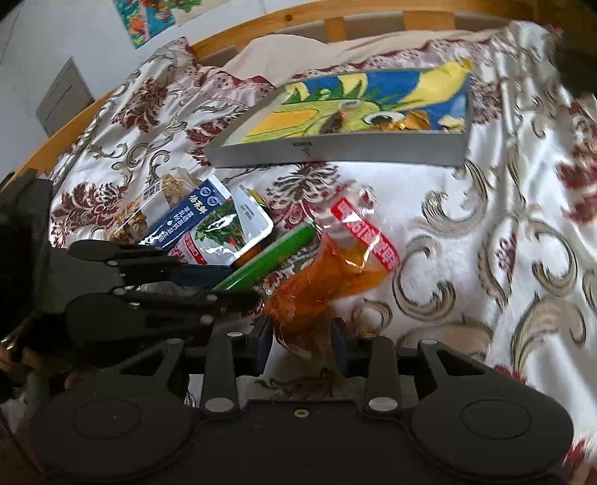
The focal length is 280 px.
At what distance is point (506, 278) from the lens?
5.44 inches

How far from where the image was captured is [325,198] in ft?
0.844

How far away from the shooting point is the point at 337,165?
275 mm

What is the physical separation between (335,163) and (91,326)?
0.257 meters

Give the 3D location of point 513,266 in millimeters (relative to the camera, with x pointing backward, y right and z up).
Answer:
(-142, 136, -5)

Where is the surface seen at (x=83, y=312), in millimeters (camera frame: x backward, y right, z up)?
(-114, -117, -29)

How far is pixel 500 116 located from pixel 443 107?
77 millimetres

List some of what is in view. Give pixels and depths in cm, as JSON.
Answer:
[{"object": "thin green packet", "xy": [269, 257], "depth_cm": 22.4}, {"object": "grey tray", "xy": [335, 153], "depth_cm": 27.1}, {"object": "white pickle pouch", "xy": [223, 234], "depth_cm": 24.7}, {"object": "orange bag", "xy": [328, 283], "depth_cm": 14.8}, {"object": "bedspread", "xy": [485, 243], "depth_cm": 16.9}, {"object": "blue carton", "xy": [183, 223], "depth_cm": 29.1}]

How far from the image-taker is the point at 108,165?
0.436 meters

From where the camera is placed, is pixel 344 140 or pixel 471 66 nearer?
pixel 344 140

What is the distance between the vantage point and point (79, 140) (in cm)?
44.3

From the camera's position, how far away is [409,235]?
207mm

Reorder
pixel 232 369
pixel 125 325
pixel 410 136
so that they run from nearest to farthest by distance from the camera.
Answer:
1. pixel 232 369
2. pixel 125 325
3. pixel 410 136

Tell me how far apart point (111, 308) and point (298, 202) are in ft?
0.639

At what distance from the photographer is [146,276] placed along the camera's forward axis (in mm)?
186

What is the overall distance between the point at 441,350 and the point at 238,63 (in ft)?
2.325

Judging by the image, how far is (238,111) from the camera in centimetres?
49.8

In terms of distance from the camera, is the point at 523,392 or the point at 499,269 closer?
the point at 523,392
